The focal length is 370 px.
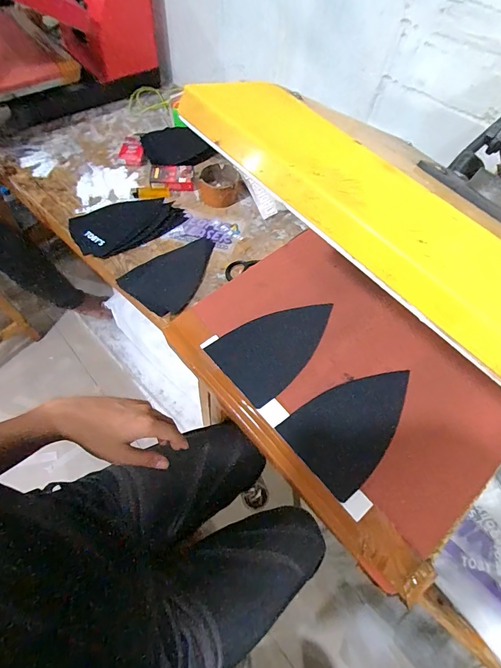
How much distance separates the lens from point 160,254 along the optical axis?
0.734 meters

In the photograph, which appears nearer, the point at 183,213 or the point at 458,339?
the point at 458,339

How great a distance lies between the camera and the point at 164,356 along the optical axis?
1.301 metres

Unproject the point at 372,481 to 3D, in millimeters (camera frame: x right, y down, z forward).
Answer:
(127, 154, 387)

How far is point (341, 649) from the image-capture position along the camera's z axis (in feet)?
3.313

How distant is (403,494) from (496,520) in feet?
0.738

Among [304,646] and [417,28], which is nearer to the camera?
[417,28]

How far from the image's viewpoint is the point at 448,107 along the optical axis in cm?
61.4

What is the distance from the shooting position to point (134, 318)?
137.5 centimetres

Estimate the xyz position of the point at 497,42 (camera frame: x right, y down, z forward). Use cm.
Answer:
(34.5, -40.8, 51.9)

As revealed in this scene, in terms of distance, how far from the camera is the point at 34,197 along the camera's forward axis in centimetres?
82.2

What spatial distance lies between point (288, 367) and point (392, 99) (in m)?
0.542

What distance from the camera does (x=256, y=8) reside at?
94.3 centimetres

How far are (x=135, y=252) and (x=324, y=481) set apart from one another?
559mm

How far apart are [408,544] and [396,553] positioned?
0.015 m

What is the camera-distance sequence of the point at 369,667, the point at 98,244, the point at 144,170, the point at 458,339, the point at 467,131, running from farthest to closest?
the point at 369,667, the point at 144,170, the point at 98,244, the point at 467,131, the point at 458,339

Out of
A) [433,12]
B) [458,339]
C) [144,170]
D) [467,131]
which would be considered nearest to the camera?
[458,339]

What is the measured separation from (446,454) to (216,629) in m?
0.424

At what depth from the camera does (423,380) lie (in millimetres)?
446

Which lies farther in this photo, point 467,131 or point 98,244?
point 98,244

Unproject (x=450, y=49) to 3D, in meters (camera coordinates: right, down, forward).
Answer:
(0.294, -0.418, 0.544)

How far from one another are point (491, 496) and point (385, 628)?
30.07 inches

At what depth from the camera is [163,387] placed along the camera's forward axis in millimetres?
1310
